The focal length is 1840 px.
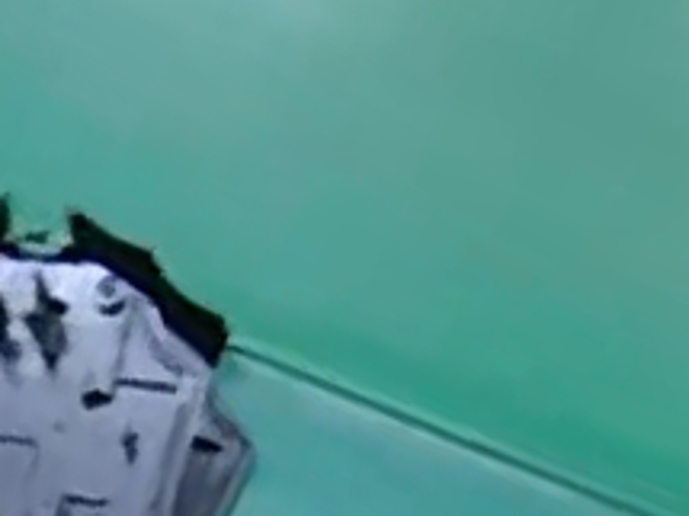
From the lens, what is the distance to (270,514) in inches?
15.10

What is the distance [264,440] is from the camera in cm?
39.5

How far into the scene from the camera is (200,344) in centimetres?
39.1

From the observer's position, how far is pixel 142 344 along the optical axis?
37.6 centimetres

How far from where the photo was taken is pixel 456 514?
39.3 cm

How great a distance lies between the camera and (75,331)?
37.7 centimetres

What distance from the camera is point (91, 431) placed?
370 millimetres
